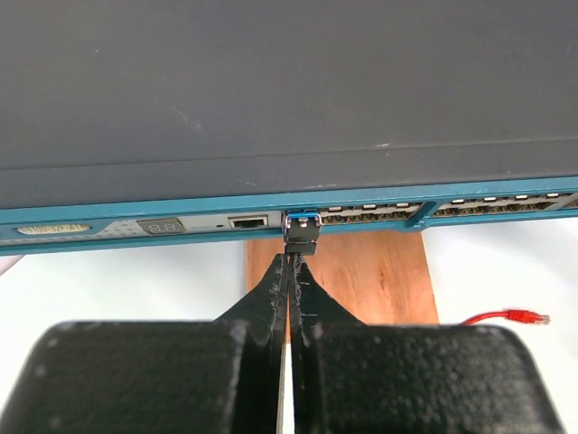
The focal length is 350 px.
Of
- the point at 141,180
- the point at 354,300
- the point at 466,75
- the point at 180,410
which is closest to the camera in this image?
the point at 180,410

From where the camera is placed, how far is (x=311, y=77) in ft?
0.484

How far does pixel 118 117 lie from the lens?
0.452ft

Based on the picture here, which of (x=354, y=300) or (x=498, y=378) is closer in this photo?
(x=498, y=378)

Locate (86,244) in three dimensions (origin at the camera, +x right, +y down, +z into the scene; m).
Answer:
(-0.093, 0.011, 0.157)

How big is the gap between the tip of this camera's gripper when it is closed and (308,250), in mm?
10

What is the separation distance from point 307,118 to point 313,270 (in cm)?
29.8

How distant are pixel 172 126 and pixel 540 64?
0.161 meters

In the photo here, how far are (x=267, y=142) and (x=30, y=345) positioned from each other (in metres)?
0.420

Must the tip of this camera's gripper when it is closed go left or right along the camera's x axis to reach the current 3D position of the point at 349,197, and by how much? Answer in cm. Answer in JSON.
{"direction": "right", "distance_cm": 2.3}

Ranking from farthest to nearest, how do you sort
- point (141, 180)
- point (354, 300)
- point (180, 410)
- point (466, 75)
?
1. point (354, 300)
2. point (466, 75)
3. point (141, 180)
4. point (180, 410)

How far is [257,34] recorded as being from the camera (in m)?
0.156

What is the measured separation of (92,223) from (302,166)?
0.263 ft

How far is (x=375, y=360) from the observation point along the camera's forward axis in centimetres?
3.2

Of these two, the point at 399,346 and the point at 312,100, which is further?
the point at 312,100

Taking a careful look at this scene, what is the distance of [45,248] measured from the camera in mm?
156

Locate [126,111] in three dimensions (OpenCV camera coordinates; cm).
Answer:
(-6.6, -4.3, 13.9)

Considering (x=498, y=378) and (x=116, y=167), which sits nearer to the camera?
(x=498, y=378)

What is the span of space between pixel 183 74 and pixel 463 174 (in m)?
0.119

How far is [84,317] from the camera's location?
0.405 meters

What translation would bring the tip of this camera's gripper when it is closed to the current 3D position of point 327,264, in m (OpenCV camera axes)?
(0.044, 0.035, 0.271)

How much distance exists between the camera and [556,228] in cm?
45.8

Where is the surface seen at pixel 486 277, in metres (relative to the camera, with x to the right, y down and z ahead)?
(0.238, 0.070, 0.430)

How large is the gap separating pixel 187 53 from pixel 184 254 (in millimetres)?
320

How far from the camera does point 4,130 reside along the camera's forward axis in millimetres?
134

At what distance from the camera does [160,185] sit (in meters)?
0.128

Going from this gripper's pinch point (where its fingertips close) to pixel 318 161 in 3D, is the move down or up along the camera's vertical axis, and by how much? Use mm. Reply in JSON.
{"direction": "up", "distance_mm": 40}
